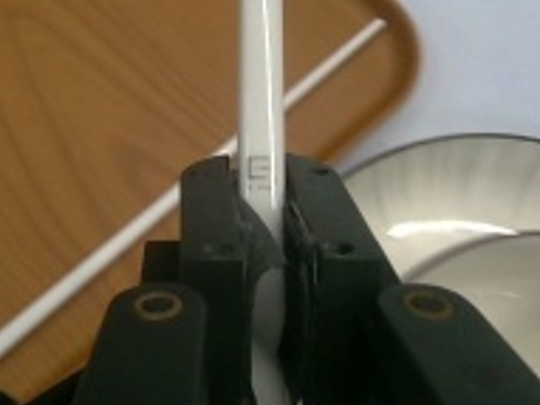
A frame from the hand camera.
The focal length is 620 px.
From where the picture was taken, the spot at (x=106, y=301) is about 21.9 cm away.
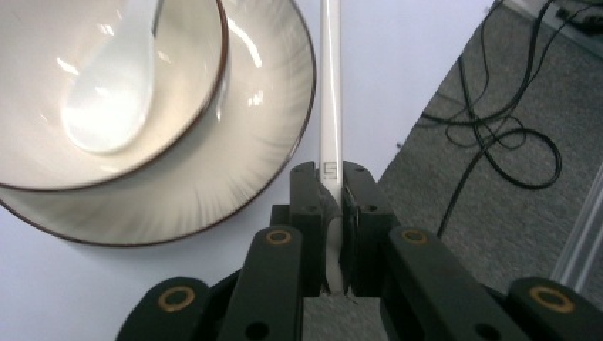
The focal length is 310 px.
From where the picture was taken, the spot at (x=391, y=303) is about 7.1 cm away.
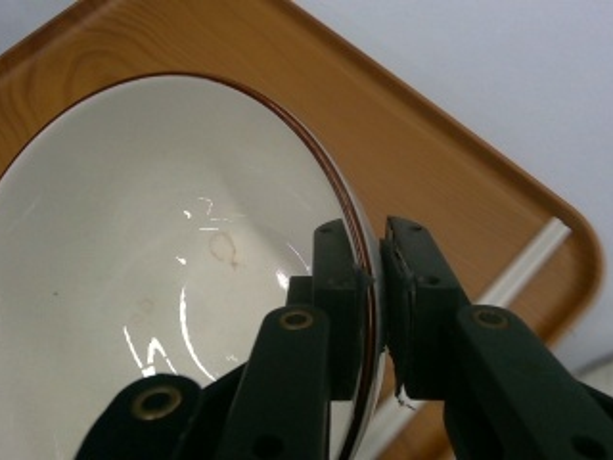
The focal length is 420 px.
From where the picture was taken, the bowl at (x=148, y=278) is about 17.0 cm away.
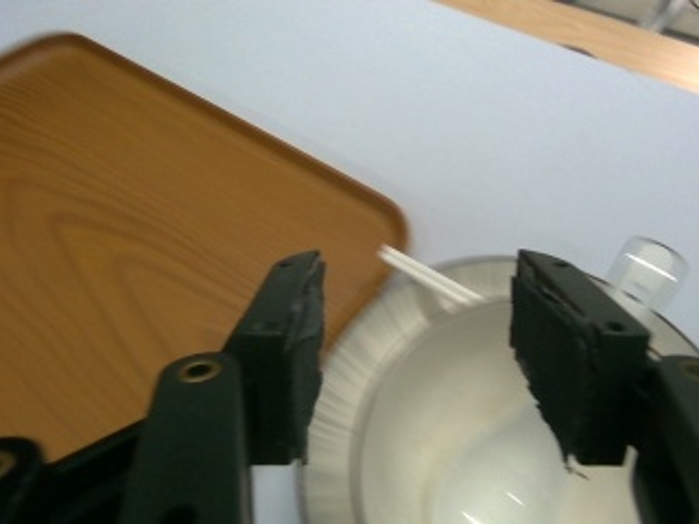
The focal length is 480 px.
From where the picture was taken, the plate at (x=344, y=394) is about 21.2 cm away.
